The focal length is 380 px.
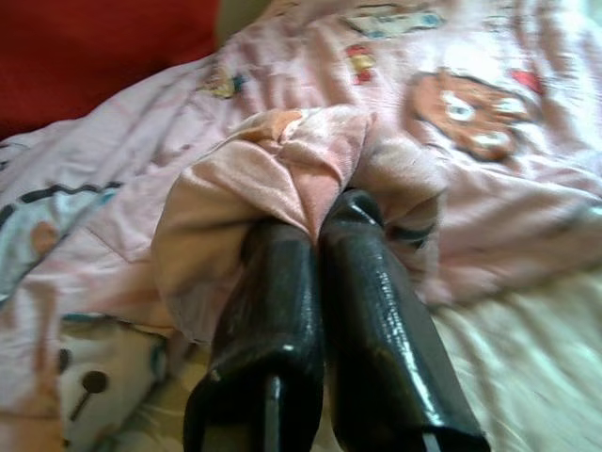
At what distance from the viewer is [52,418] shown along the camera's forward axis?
31.6cm

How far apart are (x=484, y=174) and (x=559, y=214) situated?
0.262 feet

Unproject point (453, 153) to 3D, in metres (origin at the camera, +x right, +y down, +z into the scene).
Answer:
(0.207, -0.091, 0.489)

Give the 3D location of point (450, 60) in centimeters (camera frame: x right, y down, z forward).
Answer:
(27.4, -28.8, 65.9)

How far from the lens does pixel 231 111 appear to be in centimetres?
58.2

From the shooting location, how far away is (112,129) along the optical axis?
1.606 feet

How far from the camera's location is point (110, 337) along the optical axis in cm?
30.7

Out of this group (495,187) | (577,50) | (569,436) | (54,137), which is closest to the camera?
(569,436)

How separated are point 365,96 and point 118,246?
1.376 feet

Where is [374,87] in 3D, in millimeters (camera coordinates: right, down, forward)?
(129, -224, 616)

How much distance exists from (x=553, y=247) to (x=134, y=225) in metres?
0.441

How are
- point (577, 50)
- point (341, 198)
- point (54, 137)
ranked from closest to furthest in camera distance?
point (341, 198) → point (54, 137) → point (577, 50)

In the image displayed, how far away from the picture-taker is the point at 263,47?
0.698 m

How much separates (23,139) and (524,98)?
27.69 inches

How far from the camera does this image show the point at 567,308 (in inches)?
14.10

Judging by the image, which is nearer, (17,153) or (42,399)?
(42,399)

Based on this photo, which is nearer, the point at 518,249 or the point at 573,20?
the point at 518,249

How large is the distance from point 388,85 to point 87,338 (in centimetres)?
55.4

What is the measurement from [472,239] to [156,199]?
0.350 meters

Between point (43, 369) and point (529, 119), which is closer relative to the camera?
point (43, 369)

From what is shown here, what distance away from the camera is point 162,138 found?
1.660ft

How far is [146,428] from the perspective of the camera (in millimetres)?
319

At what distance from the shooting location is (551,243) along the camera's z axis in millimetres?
369
